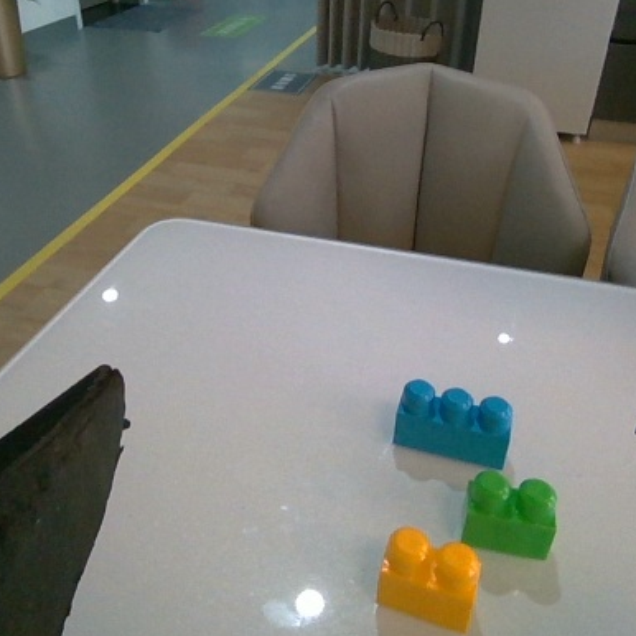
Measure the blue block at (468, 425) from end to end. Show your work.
Physical size ≈ 9.3 cm
Opposite edges: (397, 409), (509, 435)
Size in the image = sqrt((509 - 397)^2 + (435 - 409)^2) = 115 px
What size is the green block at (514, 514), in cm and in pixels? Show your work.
Physical size ≈ 6.3 cm
Opposite edges: (466, 505), (556, 523)
Size in the image = sqrt((556 - 466)^2 + (523 - 505)^2) = 92 px
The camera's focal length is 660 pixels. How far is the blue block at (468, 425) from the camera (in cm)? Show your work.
Depth = focal length * physical size / size in the image = 660 * 9.3 / 115 = 53.4 cm
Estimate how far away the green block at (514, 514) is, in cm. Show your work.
Depth = focal length * physical size / size in the image = 660 * 6.3 / 92 = 45.2 cm
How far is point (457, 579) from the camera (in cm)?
40.8
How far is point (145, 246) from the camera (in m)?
0.868
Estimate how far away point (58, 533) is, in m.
0.081
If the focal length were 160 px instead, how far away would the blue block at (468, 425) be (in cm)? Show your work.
Depth = focal length * physical size / size in the image = 160 * 9.3 / 115 = 12.9 cm
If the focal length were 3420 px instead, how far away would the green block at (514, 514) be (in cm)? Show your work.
Depth = focal length * physical size / size in the image = 3420 * 6.3 / 92 = 234.2 cm
